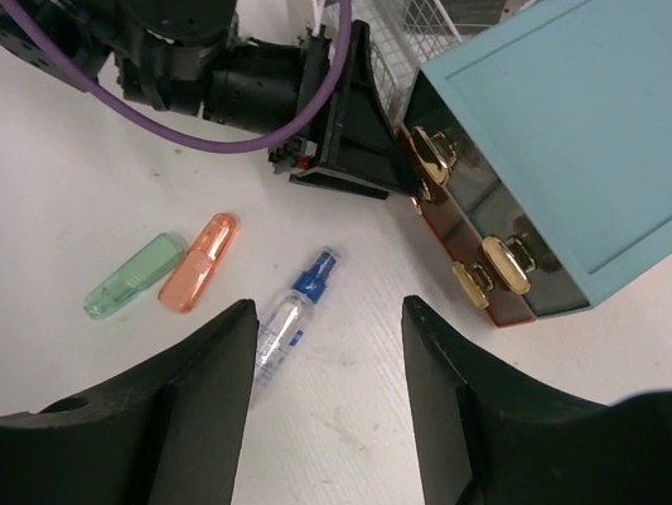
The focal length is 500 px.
direct distance the spot at 436,434–the bottle at 286,318 (cm) ... 27.5
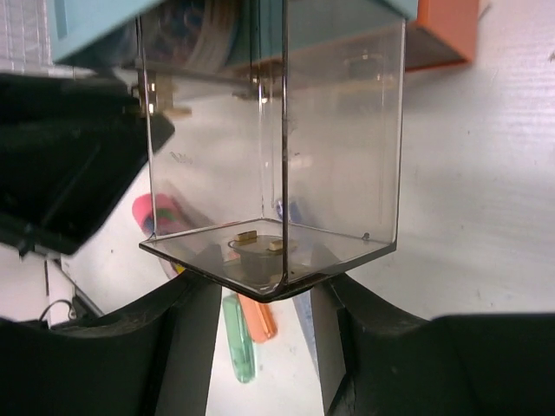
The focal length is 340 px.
direct distance the spot at 531,169–the spot at 79,127 (cm) ... 21.4
